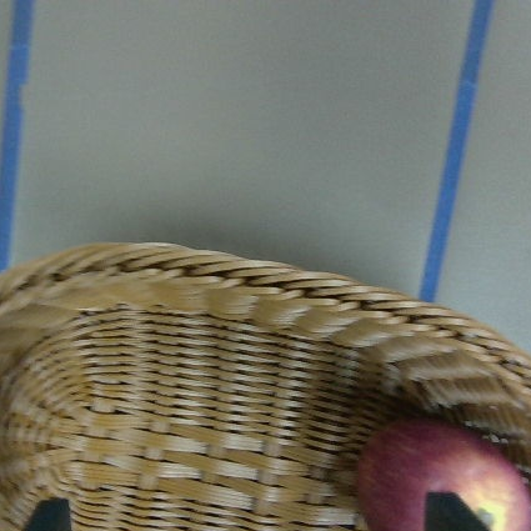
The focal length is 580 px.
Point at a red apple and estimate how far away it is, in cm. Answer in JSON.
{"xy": [416, 456], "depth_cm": 27.9}
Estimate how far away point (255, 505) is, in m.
0.328
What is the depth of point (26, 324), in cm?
27.5
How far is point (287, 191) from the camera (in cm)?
31.6
